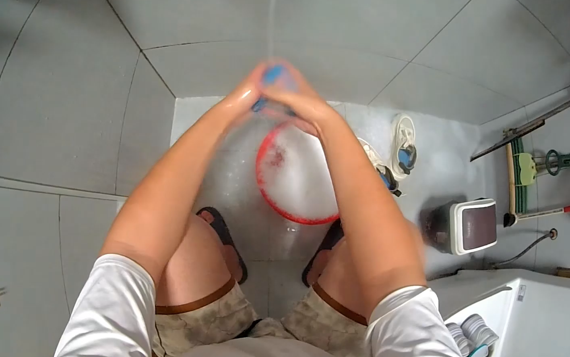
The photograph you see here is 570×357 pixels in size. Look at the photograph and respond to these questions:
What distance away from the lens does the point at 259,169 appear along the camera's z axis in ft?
2.586

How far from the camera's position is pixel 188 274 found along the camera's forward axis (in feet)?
1.178

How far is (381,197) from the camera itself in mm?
338

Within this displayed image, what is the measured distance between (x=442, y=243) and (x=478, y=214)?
0.167 metres

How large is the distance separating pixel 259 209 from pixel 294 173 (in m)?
0.200

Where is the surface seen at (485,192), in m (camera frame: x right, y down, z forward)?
(1.017, 0.055, 0.955)

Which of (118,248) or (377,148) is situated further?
(377,148)

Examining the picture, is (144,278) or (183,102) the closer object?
(144,278)

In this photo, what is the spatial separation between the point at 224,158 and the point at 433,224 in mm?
813

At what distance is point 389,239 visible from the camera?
0.307 meters

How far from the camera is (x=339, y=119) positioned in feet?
1.261

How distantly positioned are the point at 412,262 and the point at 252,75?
0.400 metres

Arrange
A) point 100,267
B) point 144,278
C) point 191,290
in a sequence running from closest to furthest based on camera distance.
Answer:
point 100,267 < point 144,278 < point 191,290

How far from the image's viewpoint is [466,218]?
0.654m

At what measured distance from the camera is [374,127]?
37.23 inches

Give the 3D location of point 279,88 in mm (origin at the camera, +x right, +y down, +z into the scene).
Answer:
(-9, -153, 404)

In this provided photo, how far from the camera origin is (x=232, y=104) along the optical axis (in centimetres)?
38.5

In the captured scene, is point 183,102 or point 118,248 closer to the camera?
point 118,248

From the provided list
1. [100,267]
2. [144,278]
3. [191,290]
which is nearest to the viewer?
[100,267]

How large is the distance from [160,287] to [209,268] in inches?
3.87

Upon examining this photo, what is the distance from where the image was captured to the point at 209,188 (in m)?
0.860

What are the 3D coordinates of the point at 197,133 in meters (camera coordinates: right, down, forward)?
(-0.132, -0.069, 0.358)

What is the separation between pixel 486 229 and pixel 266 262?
81.5 cm
